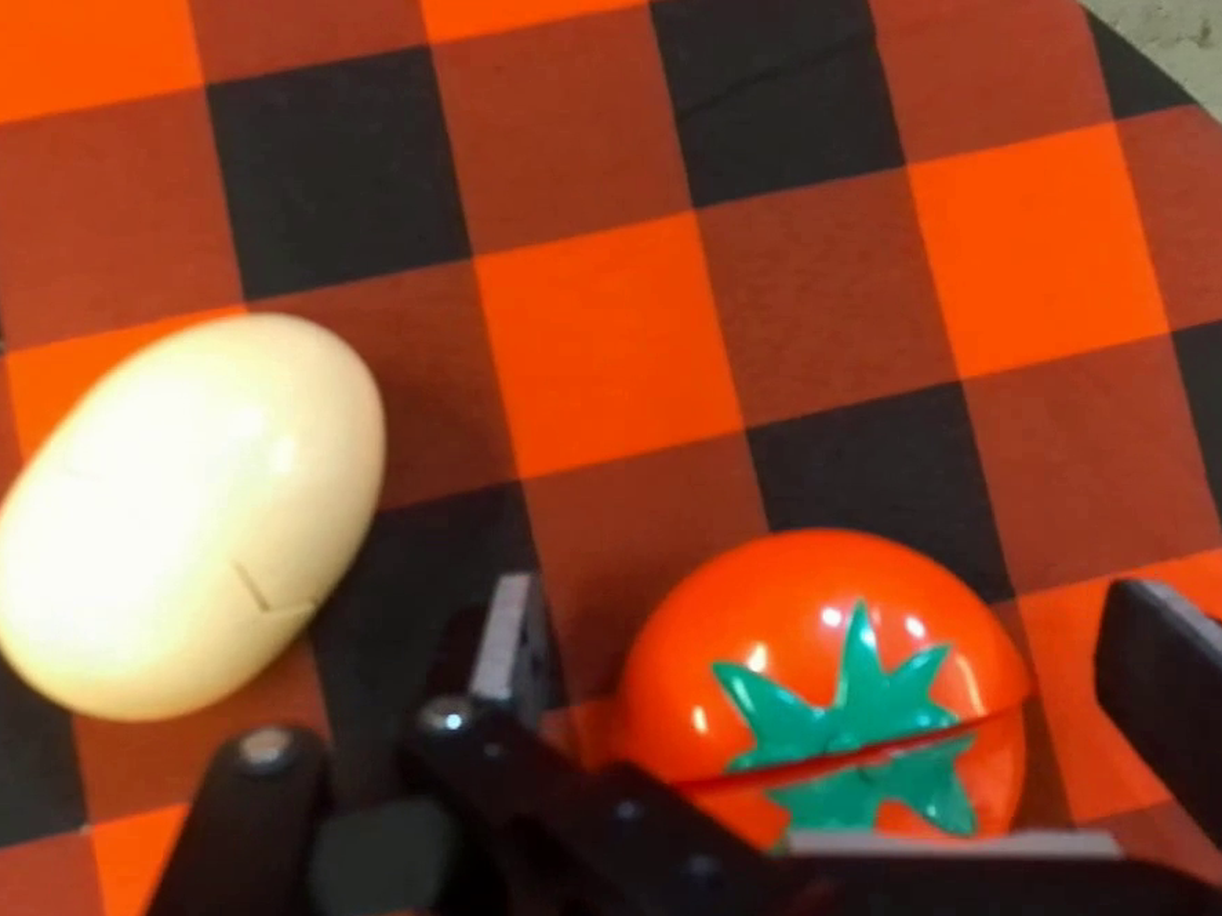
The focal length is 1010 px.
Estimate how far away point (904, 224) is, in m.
0.186
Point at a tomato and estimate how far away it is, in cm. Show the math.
Position in the image: (824, 684)
Opposite edges: (619, 688), (1030, 688)
Apparent size = 1030 - 619 = 411 px
Actual size ≈ 5.8 cm
Depth = focal length × actual size / apparent size = 1010 × 5.8 / 411 = 14.3 cm
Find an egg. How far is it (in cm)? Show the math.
Position in the image: (192, 498)
Opposite edges: (46, 696), (333, 334)
Apparent size = √((333 - 46)² + (696 - 334)²) = 462 px
Actual size ≈ 6.5 cm
Depth = focal length × actual size / apparent size = 1010 × 6.5 / 462 = 14.2 cm
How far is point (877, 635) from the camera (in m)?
0.136
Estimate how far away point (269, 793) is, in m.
0.102
